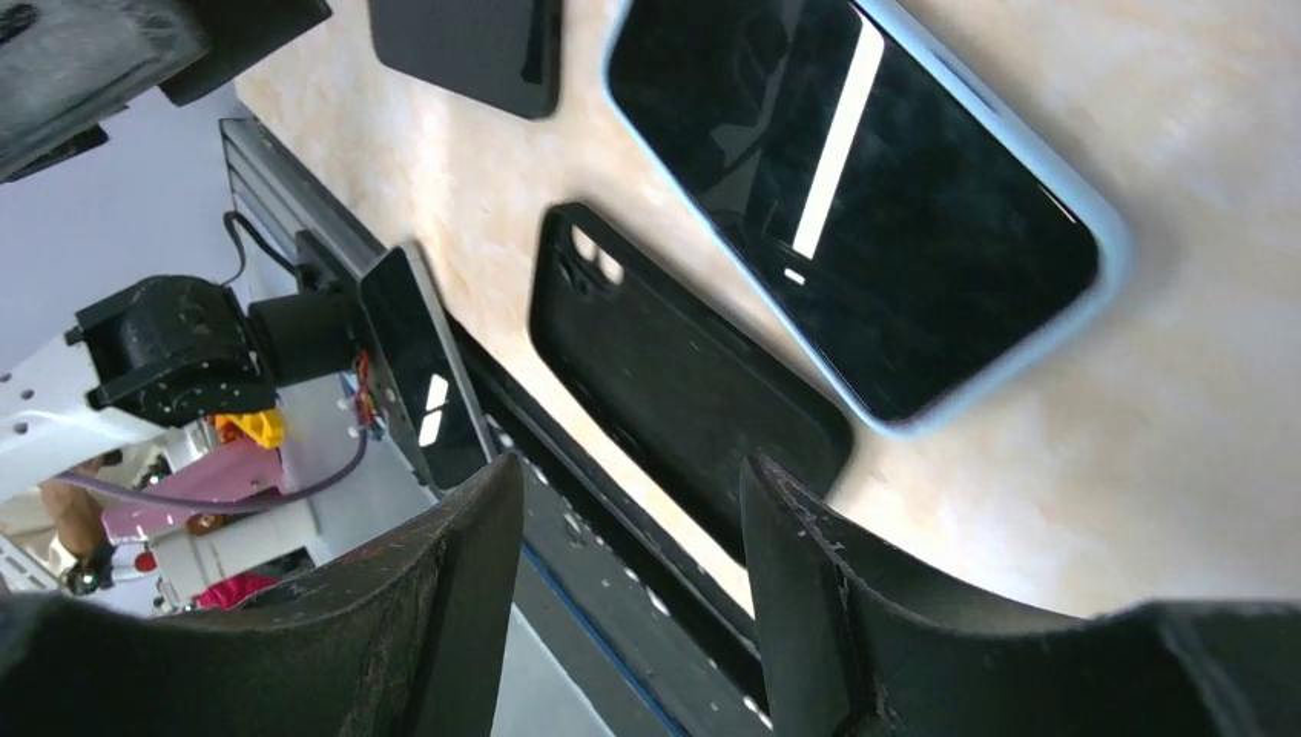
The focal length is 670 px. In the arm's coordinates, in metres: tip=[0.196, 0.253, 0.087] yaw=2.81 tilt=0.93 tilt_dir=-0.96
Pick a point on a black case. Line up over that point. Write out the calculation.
Black case: pixel (697, 403)
Going straight down, the gripper lands at: (825, 379)
Offset right in the picture ≈ -0.049 m
Offset up in the picture ≈ -0.024 m
Picture right, in the arm's axes = (cos(yaw), sin(yaw)) = (cos(2.81), sin(2.81)) = (-0.946, 0.326)
Picture up, in the arm's axes = (-sin(yaw), cos(yaw)) = (-0.326, -0.946)
Move = offset right * picture right + offset up * picture up = -0.049 * (-0.946, 0.326) + (-0.024) * (-0.326, -0.946) = (0.054, 0.007) m
Goal = tip + move = (0.196, 0.253) + (0.054, 0.007) = (0.250, 0.260) m
Distance to move = sqrt(0.054^2 + 0.007^2) = 0.054 m
Already lined up (within 0.02 m)? 0.054 >= 0.02, so no
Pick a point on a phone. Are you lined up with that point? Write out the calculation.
Phone: pixel (924, 238)
Going straight down, the gripper lands at: (825, 379)
Offset right in the picture ≈ 0.029 m
Offset up in the picture ≈ 0.047 m
Picture right, in the arm's axes = (cos(yaw), sin(yaw)) = (cos(2.81), sin(2.81)) = (-0.946, 0.326)
Picture up, in the arm's axes = (-sin(yaw), cos(yaw)) = (-0.326, -0.946)
Move = offset right * picture right + offset up * picture up = 0.029 * (-0.946, 0.326) + 0.047 * (-0.326, -0.946) = (-0.043, -0.035) m
Goal = tip + move = (0.196, 0.253) + (-0.043, -0.035) = (0.153, 0.218) m
Distance to move = sqrt((-0.043)^2 + (-0.035)^2) = 0.055 m
Lined up (within 0.02 m)? 0.055 >= 0.02, so no
